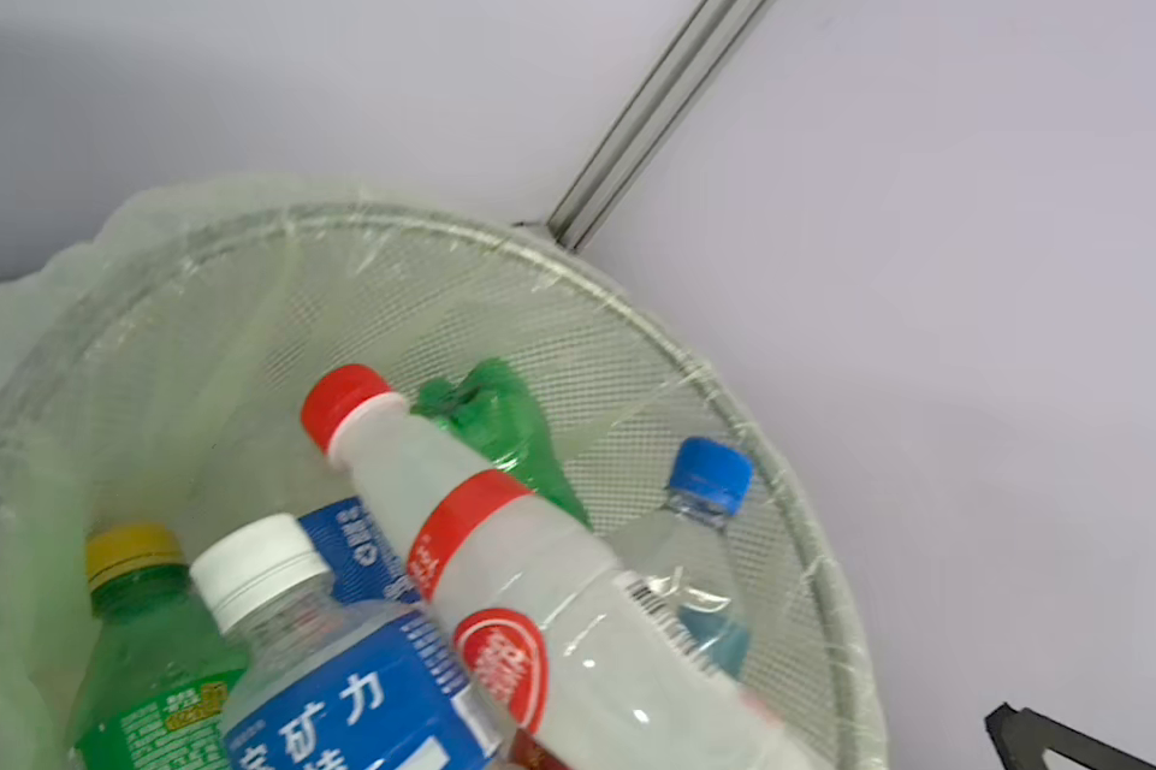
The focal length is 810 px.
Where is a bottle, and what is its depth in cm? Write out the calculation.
Position in the image: (592, 665)
Endpoints: (498, 699), (627, 573)
Span in pixels = √((627 − 498)² + (699 − 573)²) = 180 px
Physical span ≈ 4.6 cm
Depth = focal length × physical span ÷ span in pixels = 810 × 4.6 ÷ 180 = 20.7 cm
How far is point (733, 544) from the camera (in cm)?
34.0
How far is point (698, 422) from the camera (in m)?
0.330
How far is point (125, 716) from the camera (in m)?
0.233
